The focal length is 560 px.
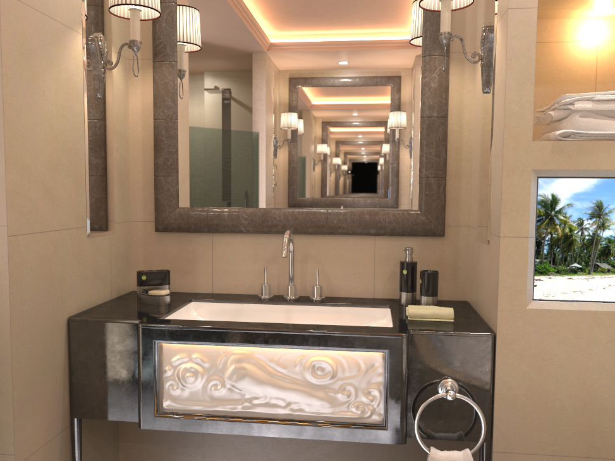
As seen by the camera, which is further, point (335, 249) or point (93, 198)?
point (335, 249)

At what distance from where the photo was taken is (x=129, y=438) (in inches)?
85.6

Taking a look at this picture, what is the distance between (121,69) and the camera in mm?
2157

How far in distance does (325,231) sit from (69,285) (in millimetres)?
917

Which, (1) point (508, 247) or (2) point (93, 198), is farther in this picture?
(2) point (93, 198)

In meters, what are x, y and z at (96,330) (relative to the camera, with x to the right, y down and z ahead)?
(-0.67, 0.32, 1.78)

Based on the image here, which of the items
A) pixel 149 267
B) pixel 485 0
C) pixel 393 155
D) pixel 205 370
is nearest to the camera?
pixel 205 370

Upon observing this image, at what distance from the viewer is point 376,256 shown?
216 centimetres

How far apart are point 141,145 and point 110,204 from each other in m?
0.30

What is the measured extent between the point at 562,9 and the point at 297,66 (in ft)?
3.01

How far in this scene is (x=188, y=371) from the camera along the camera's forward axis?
1.73m

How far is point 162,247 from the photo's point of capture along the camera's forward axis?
7.39ft

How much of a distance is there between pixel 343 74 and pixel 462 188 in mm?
616

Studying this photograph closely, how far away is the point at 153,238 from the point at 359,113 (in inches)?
37.5

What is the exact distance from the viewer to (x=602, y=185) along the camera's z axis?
160cm

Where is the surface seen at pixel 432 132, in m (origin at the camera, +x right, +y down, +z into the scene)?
(0.46, -0.36, 2.06)

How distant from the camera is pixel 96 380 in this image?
1788 mm

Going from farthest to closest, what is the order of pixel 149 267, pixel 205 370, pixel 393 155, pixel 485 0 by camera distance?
1. pixel 149 267
2. pixel 393 155
3. pixel 485 0
4. pixel 205 370

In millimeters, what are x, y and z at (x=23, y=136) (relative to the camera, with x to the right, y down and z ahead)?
(-790, -260, 1559)

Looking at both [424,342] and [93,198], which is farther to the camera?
[93,198]

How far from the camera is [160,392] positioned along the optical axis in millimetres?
1745

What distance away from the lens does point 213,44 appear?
7.07ft

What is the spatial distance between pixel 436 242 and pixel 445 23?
78cm
